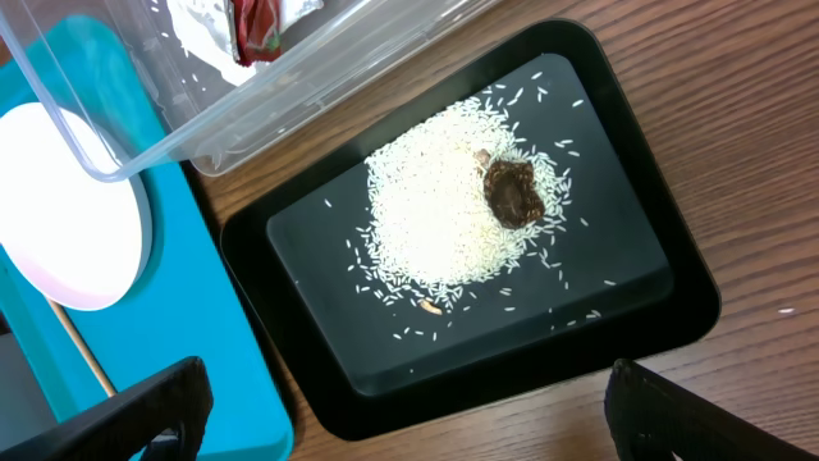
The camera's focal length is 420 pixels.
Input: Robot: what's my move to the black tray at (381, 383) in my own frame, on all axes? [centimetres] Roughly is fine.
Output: Left 2 cm / down 18 cm / forward 18 cm
